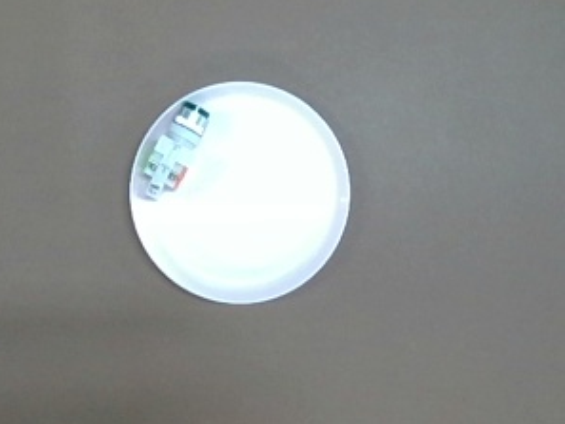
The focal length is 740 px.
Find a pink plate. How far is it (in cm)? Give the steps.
Pixel: (265, 219)
Edges: (238, 82), (238, 303)
Apparent size = 303 - 82 = 221 px
Actual size ~ 18.5 cm
Distance = focal length * actual size / apparent size = 740 * 18.5 / 221 = 61.9 cm
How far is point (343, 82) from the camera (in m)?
0.624
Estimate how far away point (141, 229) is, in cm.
62.2
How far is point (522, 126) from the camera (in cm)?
63.1
